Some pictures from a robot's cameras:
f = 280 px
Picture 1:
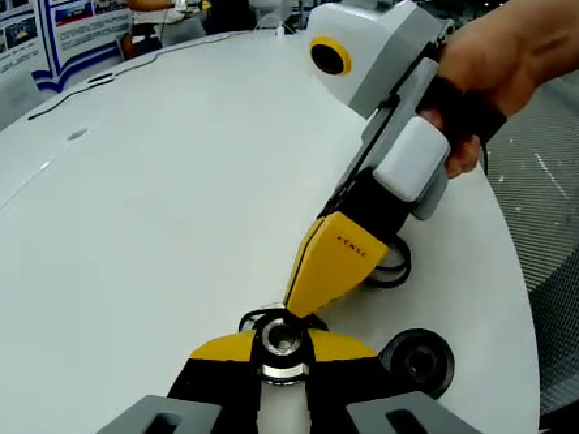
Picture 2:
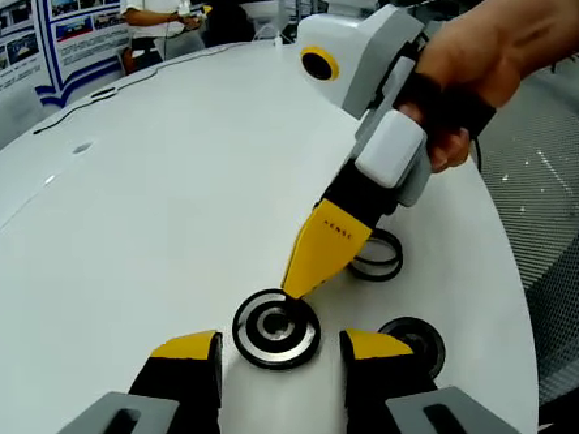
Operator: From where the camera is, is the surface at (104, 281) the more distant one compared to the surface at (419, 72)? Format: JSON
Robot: {"value": true}
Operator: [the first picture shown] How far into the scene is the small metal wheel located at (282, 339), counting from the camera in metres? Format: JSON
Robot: {"value_m": 0.132}
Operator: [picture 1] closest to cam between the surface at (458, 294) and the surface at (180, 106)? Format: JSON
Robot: {"value": "surface at (458, 294)"}
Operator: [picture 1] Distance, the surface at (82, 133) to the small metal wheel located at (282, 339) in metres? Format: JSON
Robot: {"value_m": 0.456}
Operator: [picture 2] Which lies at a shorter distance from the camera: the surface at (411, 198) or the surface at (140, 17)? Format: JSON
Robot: {"value": "surface at (411, 198)"}
